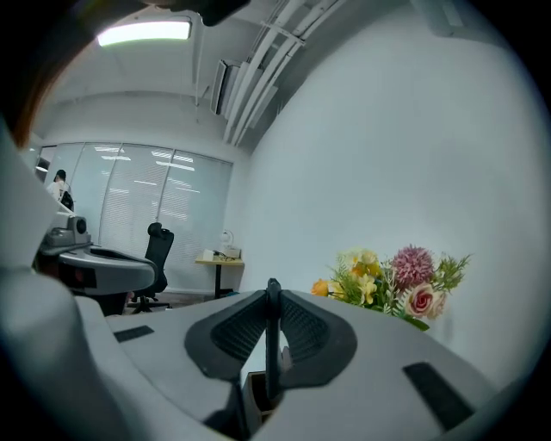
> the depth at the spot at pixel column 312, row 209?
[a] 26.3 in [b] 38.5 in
a
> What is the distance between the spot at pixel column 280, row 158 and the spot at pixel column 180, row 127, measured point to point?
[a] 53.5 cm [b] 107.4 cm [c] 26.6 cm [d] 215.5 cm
d
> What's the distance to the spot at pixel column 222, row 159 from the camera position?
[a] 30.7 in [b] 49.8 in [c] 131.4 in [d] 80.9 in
d
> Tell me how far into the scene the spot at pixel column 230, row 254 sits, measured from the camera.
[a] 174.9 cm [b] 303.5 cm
a
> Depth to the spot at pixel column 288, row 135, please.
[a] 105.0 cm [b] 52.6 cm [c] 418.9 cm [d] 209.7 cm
a
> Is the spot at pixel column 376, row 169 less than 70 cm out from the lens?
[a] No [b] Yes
b
